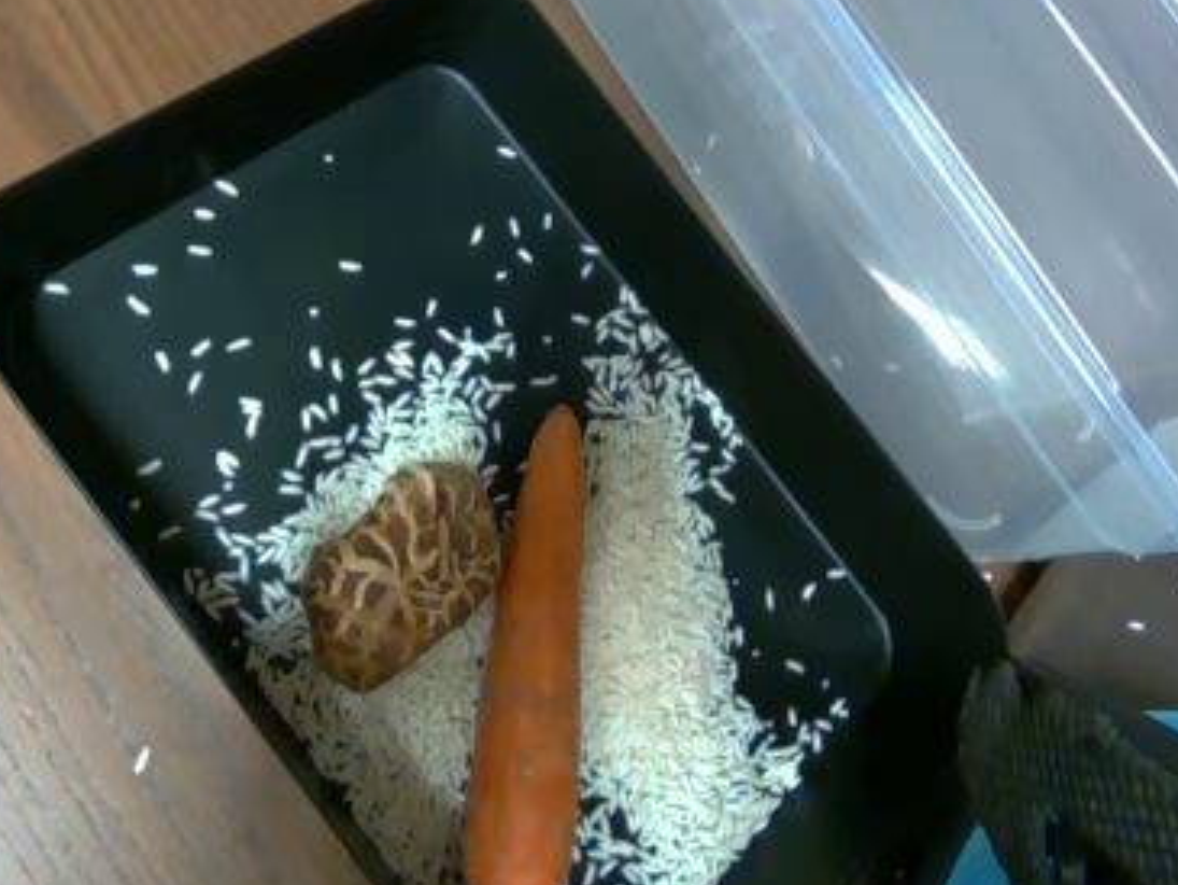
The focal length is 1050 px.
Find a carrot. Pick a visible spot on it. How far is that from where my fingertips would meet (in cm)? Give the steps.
Where the fingertips would meet: at (464, 722), depth ≈ 9.5 cm
Carrot: at (527, 721), depth ≈ 26.9 cm
Forward = object depth - fingertip depth = 26.9 - 9.5 = 17.4 cm
Right of the fingertips ≈ 1.4 cm
Down from the fingertips ≈ 6.1 cm
Straight-line distance = √(forward² + right² + down²) = √(17.4² + 1.4² + 6.1²) = 18.5 cm
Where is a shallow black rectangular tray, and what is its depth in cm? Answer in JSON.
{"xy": [427, 79], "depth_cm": 34.6}
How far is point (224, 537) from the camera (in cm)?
28.4
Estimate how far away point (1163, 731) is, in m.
0.077
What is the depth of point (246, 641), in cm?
27.8
